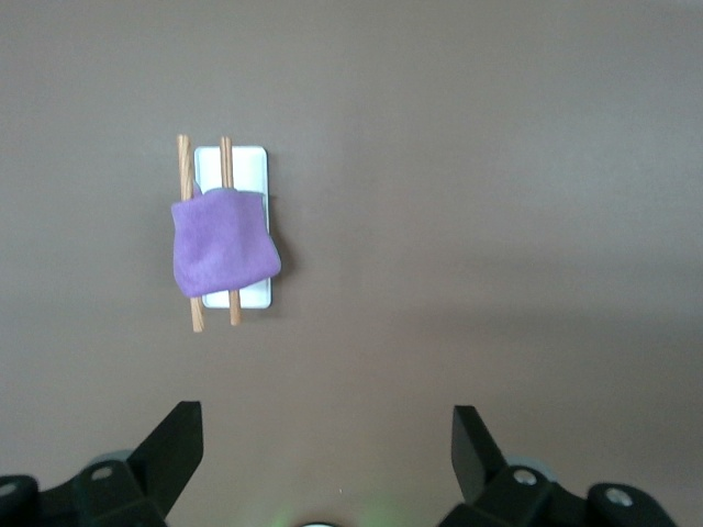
<question>Checking: how far is point x=208, y=389 from my camera right now? Round it. Use a full sentence.</question>
<answer>Seen from the camera, point x=208, y=389 lies at a depth of 0.69 meters.</answer>
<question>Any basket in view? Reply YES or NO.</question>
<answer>NO</answer>
<question>Find the towel. Give the pixel, then the depth in m.</question>
<answer>x=221, y=240, 0.53 meters</answer>
<question>If I'm looking through this camera, how far away is point x=627, y=449? Round it. Use a full sentence.</question>
<answer>In camera coordinates, point x=627, y=449 has a depth of 0.67 meters.</answer>
